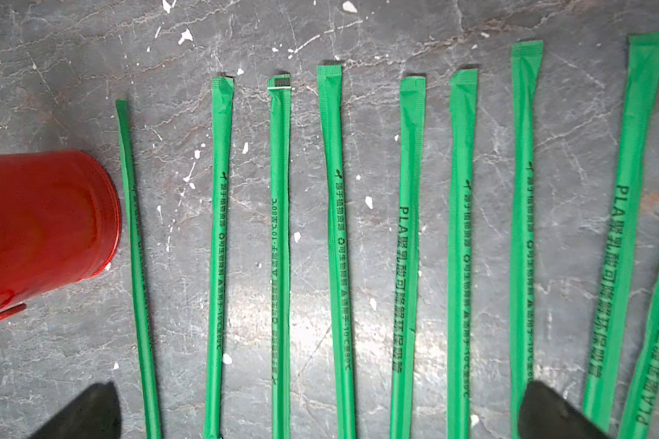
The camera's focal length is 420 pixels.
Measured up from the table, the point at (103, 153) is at 0.0 cm.
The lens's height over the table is 23.5 cm.
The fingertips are 14.9 cm off the table.
